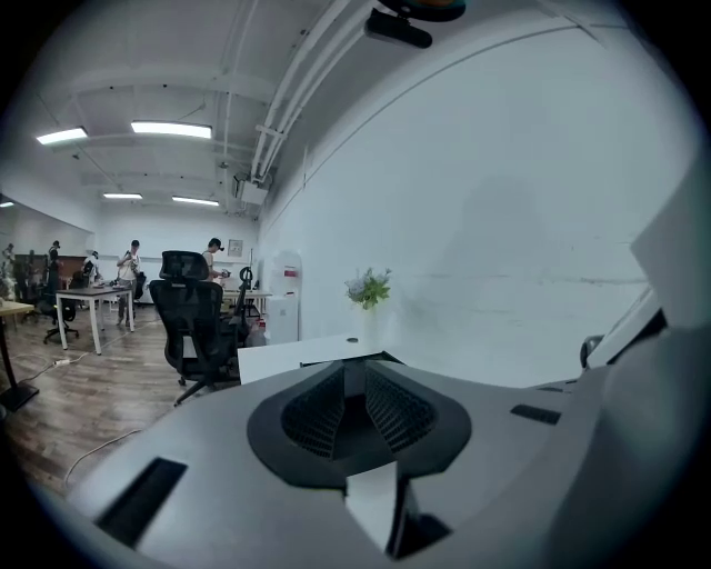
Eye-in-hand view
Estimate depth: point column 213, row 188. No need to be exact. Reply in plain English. Maybe 3.3 m.
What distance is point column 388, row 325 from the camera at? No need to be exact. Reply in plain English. Roughly 0.7 m from the viewpoint.
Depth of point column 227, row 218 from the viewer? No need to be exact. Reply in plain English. Approximately 4.4 m.
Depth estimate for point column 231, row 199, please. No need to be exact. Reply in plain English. Roughly 3.8 m.
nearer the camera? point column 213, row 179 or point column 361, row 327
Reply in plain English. Point column 361, row 327, it seems.
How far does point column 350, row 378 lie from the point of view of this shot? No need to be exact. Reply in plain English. 0.3 m, roughly.
